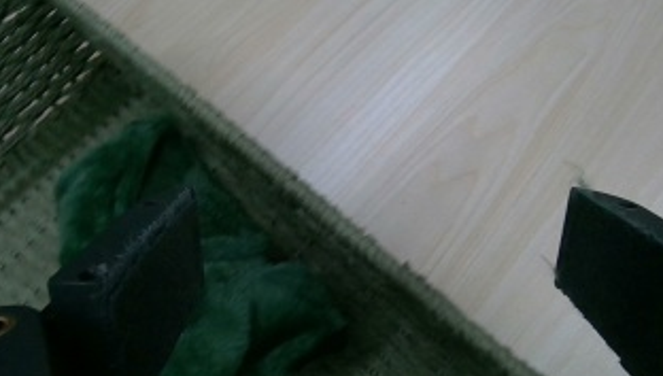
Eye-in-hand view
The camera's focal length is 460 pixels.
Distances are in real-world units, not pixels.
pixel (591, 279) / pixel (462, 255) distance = 17.6 cm.
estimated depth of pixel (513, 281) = 25.2 cm.
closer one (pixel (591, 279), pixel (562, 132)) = Pixel (591, 279).
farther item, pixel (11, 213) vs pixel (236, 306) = Pixel (11, 213).
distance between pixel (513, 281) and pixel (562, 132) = 9.8 cm.
